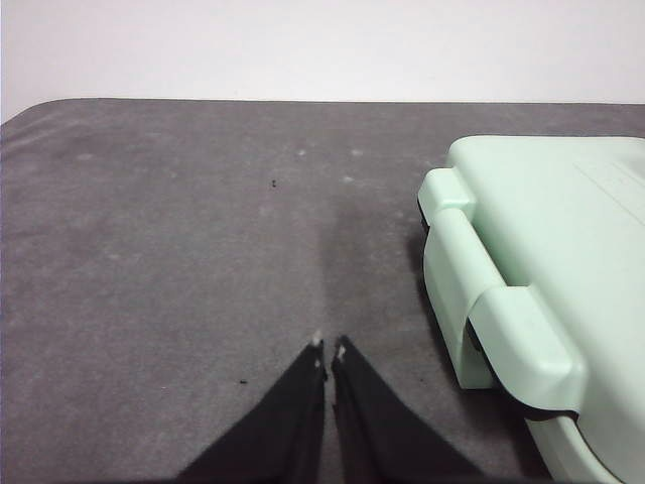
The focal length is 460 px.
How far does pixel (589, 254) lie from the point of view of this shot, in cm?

~21.0 centimetres

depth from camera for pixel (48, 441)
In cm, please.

~22.3 centimetres

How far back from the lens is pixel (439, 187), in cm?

~28.6 centimetres

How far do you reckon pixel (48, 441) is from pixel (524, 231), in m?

~0.256 metres

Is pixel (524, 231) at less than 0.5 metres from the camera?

Yes

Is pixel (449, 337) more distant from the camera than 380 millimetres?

No

